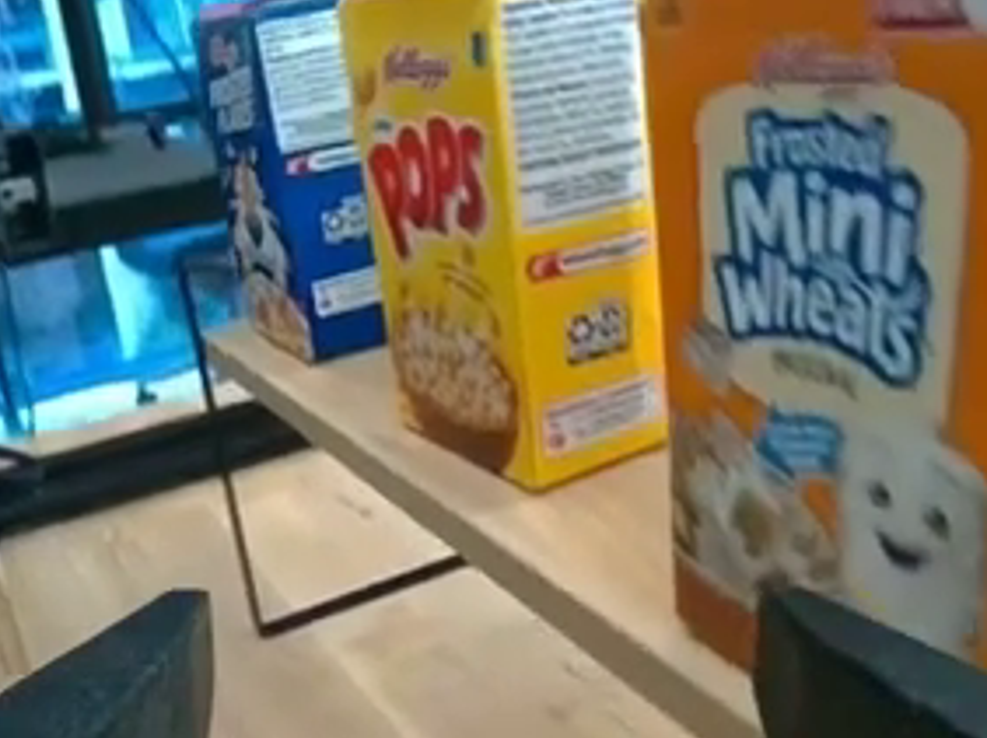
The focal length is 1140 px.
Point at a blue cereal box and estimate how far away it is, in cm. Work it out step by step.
Location: (271, 54)
Opposite edges: (262, 1), (317, 357)
Span in the image = sqrt((317 - 262)^2 + (357 - 1)^2) = 360 px
Actual span ≈ 12.0 cm
Distance = focal length * actual span / span in the image = 1140 * 12.0 / 360 = 38.0 cm
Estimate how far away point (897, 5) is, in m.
0.132
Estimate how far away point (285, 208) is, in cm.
38.7
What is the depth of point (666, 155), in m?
0.178
